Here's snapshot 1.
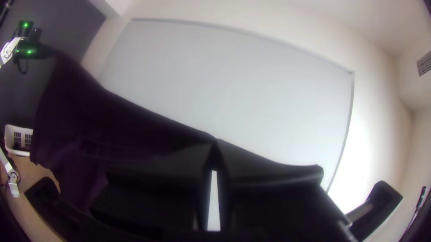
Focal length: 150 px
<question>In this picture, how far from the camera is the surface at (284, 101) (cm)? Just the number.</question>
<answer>73.5</answer>
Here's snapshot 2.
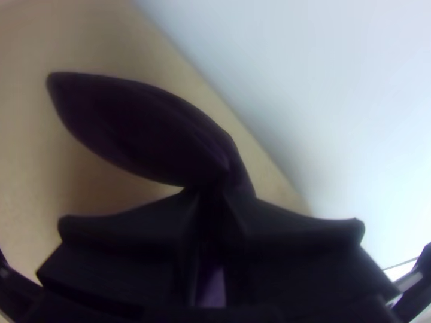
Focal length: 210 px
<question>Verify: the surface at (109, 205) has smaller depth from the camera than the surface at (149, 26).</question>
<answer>Yes.</answer>
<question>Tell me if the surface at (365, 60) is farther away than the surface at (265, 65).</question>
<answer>No.</answer>
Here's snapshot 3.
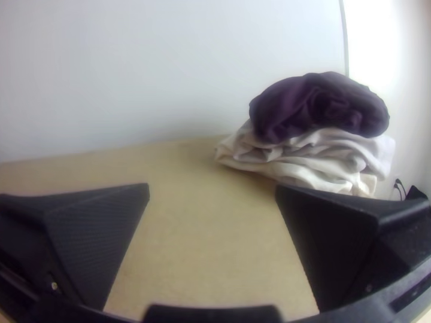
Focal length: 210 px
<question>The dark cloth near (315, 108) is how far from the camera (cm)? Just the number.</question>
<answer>25.4</answer>
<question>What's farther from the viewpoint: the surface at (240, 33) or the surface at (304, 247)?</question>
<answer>surface at (240, 33)</answer>
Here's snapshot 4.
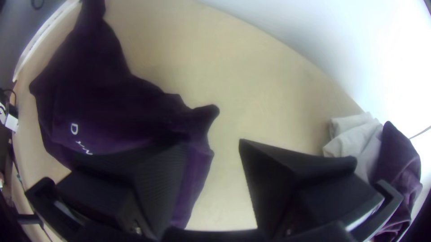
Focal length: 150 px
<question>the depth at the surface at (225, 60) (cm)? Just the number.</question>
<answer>26.4</answer>
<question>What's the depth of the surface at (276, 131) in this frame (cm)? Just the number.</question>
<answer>22.0</answer>
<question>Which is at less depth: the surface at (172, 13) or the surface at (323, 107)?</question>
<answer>surface at (323, 107)</answer>
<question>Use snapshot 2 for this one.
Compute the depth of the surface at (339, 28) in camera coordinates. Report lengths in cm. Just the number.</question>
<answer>30.1</answer>
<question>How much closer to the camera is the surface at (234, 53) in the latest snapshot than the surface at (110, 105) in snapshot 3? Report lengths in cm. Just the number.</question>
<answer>34.0</answer>
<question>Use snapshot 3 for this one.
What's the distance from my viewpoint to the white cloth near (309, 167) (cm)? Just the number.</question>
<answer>27.1</answer>
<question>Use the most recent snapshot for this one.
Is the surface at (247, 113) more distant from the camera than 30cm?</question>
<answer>No.</answer>
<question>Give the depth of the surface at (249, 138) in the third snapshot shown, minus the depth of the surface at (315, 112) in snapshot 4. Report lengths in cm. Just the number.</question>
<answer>7.6</answer>
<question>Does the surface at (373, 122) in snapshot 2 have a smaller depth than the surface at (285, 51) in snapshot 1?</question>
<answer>Yes.</answer>
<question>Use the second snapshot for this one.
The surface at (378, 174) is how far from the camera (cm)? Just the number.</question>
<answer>40.6</answer>
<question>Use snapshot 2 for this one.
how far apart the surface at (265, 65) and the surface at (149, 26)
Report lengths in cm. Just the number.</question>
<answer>30.9</answer>
